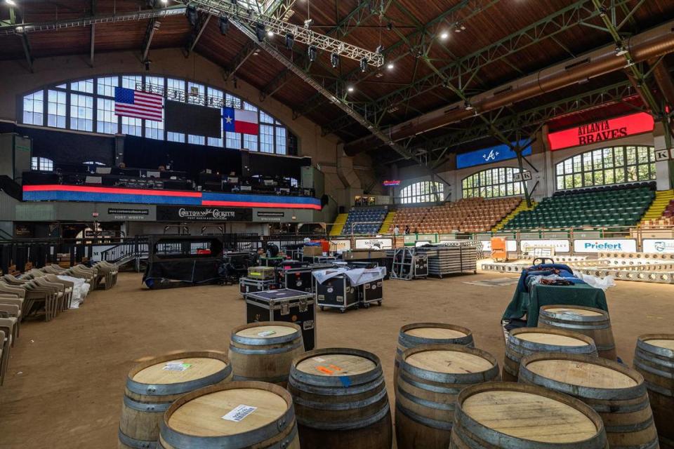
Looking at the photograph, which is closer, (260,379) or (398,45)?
(260,379)

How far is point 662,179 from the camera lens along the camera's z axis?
61.9 feet

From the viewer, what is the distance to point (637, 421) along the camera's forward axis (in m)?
1.51

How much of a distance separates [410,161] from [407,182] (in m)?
2.03

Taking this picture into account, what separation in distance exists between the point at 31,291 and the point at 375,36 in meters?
17.2

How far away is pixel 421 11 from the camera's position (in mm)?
15344

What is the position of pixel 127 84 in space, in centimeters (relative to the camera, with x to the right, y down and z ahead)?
(-1377, -921, 2366)

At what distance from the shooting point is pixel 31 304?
20.5ft

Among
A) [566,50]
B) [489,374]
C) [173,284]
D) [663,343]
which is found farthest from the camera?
[566,50]

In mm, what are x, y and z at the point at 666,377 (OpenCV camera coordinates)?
(1839, 856, 2008)

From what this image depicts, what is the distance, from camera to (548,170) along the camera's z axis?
23.2 m

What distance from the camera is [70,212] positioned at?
64.2 feet

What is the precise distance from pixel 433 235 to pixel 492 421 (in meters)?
16.8

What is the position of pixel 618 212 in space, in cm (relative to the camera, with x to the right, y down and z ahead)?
(1413, -58, 1809)

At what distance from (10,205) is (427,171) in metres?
28.2

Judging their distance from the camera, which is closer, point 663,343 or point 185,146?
point 663,343

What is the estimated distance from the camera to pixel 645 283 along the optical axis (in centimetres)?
942

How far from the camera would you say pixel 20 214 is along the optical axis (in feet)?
62.5

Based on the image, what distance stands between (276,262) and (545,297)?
25.1 ft

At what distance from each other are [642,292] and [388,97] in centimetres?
1773

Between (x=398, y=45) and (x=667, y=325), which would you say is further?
(x=398, y=45)

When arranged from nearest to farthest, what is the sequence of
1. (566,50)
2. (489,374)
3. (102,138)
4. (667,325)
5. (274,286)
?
(489,374) → (667,325) → (274,286) → (566,50) → (102,138)

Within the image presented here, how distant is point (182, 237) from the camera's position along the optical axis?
1102 cm
